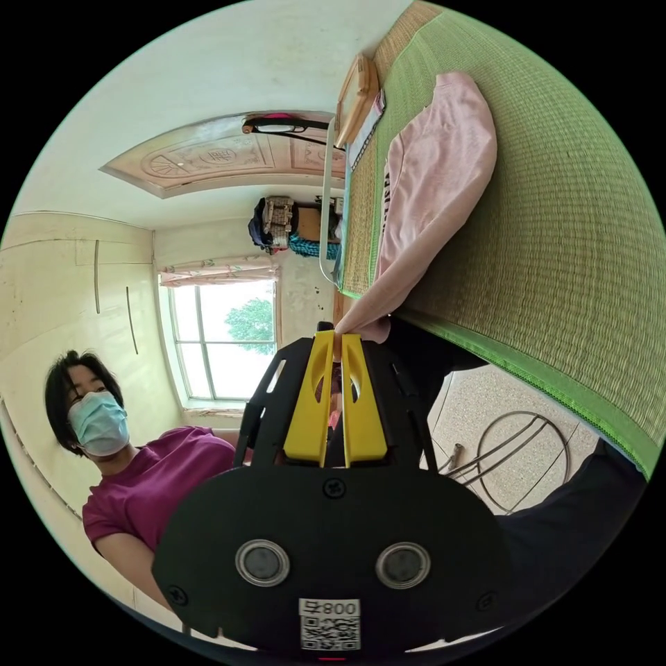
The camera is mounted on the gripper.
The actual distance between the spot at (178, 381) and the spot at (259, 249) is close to 3.28 m.
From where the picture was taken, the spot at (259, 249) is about 2.72 m away.
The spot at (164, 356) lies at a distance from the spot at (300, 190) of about 3.89 m.
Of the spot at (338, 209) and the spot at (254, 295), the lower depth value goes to the spot at (338, 209).
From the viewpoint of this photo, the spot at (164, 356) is 3.06 m away.
